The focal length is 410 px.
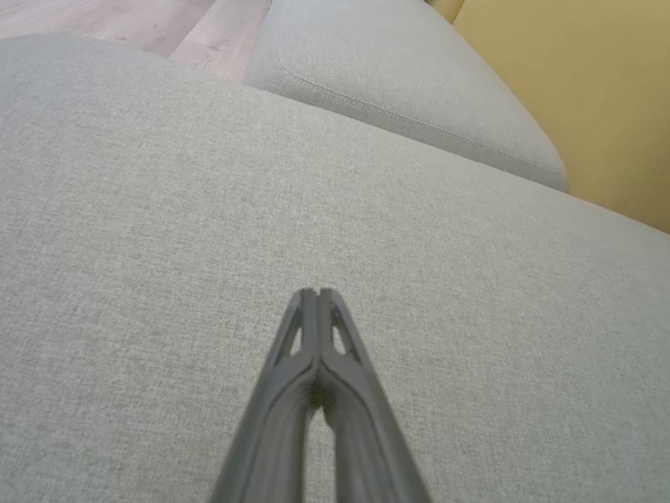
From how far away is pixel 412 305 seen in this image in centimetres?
24.8

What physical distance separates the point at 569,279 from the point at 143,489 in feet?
1.06

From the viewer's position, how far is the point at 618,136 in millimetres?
707

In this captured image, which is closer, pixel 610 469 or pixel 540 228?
pixel 610 469

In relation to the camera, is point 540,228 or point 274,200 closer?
point 274,200

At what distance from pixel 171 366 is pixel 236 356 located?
0.03 metres

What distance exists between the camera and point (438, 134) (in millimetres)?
646

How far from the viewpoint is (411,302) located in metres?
0.25

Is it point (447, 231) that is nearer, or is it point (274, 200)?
point (274, 200)

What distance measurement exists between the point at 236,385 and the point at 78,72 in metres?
0.30

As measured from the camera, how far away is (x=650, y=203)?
678mm

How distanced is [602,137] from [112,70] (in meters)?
0.77

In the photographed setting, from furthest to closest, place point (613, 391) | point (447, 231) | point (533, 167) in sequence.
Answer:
point (533, 167) → point (447, 231) → point (613, 391)

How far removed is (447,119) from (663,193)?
0.36m

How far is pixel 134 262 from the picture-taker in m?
0.20

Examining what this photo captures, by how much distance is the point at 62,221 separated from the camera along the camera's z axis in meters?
0.20

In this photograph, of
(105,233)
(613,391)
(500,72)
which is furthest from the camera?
(500,72)

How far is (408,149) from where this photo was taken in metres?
0.43

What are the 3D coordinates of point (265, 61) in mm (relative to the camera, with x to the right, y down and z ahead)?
(-107, -293, 638)

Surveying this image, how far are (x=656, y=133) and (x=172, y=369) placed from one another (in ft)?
2.54

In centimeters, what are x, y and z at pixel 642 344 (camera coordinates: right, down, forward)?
(22.6, 6.9, 30.5)

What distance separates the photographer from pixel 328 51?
63.8 cm

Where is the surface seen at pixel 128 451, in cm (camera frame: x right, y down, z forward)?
(-7.8, 7.5, 14.8)
